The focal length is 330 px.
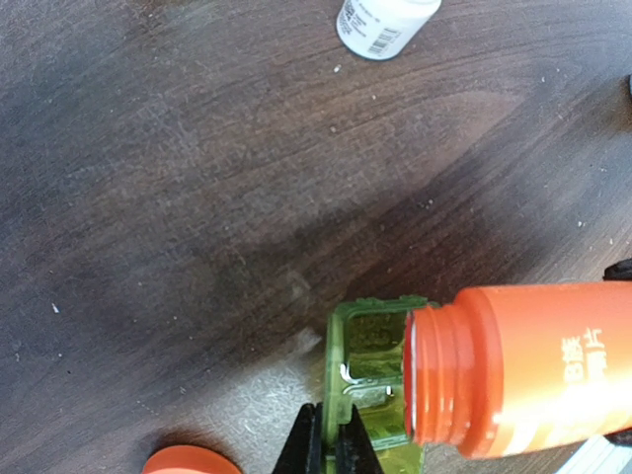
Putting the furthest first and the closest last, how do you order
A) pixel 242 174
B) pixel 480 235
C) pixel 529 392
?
pixel 480 235, pixel 242 174, pixel 529 392

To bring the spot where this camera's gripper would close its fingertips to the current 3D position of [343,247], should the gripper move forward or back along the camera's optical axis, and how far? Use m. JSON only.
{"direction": "forward", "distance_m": 0.041}

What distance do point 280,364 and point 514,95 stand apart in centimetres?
18.0

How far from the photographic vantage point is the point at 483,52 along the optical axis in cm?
14.4

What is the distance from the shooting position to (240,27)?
0.120 metres

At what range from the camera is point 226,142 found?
12.2cm

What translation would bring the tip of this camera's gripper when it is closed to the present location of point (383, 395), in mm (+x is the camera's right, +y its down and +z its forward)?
(19, -3, 10)

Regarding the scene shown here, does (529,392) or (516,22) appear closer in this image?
(529,392)

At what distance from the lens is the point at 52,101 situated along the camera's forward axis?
0.104 meters

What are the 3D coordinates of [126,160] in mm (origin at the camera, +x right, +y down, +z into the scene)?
(-79, -35, 114)

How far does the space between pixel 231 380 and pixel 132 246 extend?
0.068 m

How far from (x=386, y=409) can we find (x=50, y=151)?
0.557ft

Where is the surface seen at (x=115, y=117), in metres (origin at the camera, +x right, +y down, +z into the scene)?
(-0.087, -0.054, 0.112)

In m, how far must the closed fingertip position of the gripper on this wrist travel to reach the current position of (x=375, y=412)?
0.019

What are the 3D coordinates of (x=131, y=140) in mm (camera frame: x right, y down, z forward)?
(-78, -43, 114)

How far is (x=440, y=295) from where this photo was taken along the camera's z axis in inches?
5.67

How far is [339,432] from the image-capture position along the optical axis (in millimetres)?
78

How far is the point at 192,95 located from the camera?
11.8 centimetres

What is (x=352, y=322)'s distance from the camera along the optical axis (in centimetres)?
10.3

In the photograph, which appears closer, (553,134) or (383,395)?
(383,395)

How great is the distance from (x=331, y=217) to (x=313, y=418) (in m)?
0.076

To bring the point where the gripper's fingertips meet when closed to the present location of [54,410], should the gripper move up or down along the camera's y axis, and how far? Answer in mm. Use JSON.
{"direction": "down", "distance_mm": 26}

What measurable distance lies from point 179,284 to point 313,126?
8.3 cm

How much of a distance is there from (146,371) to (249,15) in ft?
0.526

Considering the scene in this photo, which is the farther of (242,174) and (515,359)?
(242,174)

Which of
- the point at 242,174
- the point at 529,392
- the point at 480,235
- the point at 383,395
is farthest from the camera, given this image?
the point at 480,235

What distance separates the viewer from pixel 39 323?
0.108m
